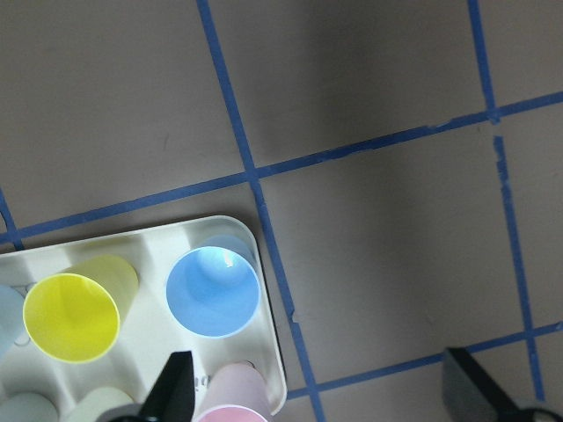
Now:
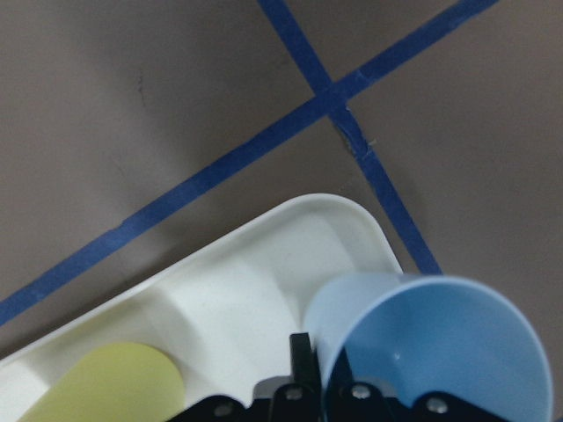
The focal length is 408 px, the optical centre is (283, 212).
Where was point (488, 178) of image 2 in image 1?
[319, 237]
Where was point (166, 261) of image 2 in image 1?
[150, 224]
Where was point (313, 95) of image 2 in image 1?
[244, 171]
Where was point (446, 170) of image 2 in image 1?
[299, 226]
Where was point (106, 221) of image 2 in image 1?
[129, 196]
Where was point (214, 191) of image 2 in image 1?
[184, 199]
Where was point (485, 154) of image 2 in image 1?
[320, 225]
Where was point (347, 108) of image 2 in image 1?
[259, 182]
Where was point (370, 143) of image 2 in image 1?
[265, 201]
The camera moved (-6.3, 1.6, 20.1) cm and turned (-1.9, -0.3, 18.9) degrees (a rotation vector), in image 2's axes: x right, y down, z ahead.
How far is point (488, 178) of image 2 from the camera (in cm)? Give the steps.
Match in image 1: (319, 237)
Lens distortion: small
Corrected for the turn = (319, 237) rotated by (1.9, 0.3, -18.9) degrees = (325, 210)
Disparity in x = 325 − 488 = -163 px
Pixels from centre = 325 − 283 = 42 px
Depth = (focal length × move right − pixels from centre × move ahead) / disparity = (408 × (-6.3) − 42 × 20.1) / (-163) = (-2570.4 − 844.2) / (-163) = -3414.6 / (-163) = 20.9 cm
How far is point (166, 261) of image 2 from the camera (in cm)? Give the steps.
Match in image 1: (150, 224)
Lens distortion: small
Corrected for the turn = (150, 224) rotated by (1.9, 0.3, -18.9) degrees = (161, 253)
Disparity in y = 253 − 261 = -8 px, too small to triangulate
Depth ≈ 20.0 cm
